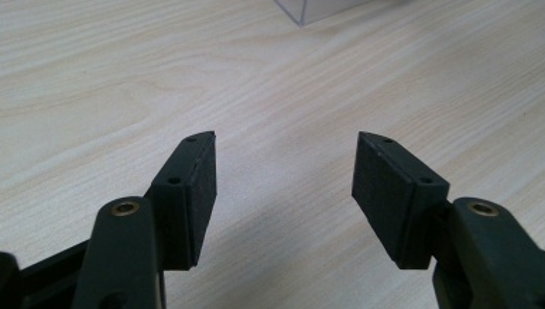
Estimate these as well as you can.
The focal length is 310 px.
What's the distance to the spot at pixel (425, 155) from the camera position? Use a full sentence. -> The spot at pixel (425, 155) lies at roughly 15.3 cm from the camera.
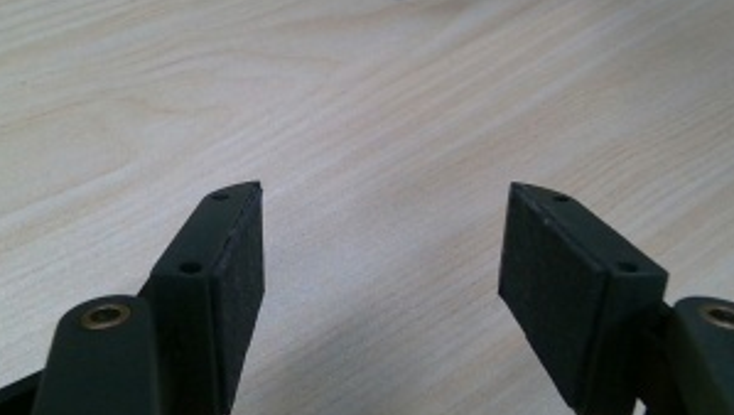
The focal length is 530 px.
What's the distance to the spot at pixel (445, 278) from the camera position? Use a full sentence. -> The spot at pixel (445, 278) lies at roughly 14.0 cm from the camera.
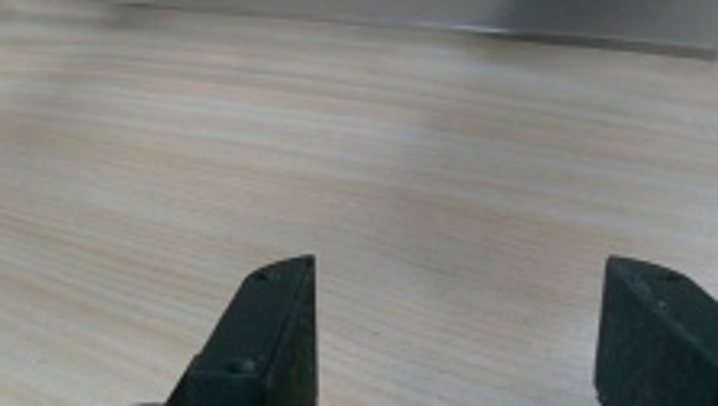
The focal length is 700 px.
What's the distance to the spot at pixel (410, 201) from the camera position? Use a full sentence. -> The spot at pixel (410, 201) lies at roughly 18.3 cm from the camera.
